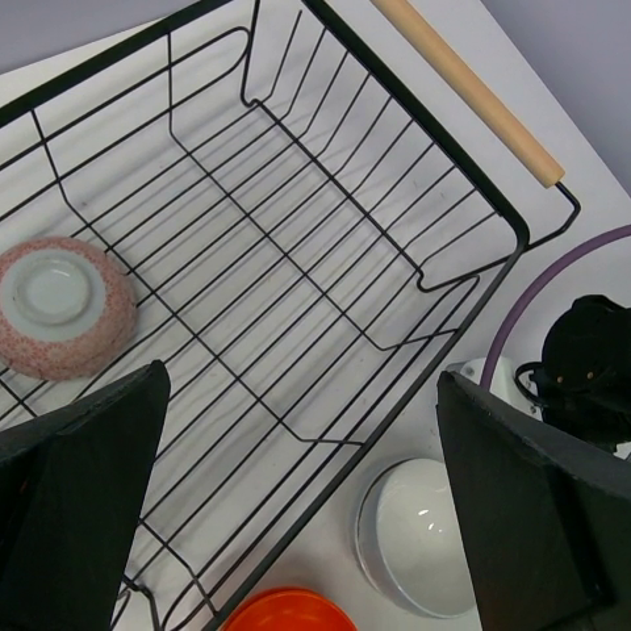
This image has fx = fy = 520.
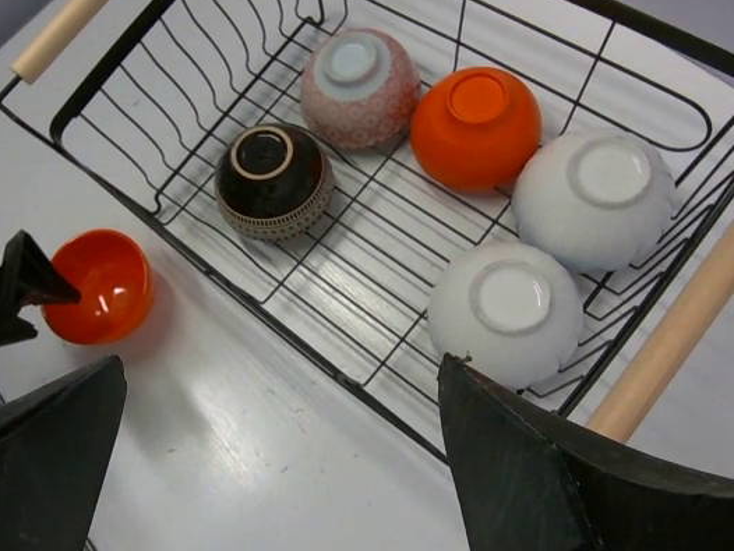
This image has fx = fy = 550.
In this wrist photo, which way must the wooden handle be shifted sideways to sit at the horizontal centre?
Left.
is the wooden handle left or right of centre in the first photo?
Right.
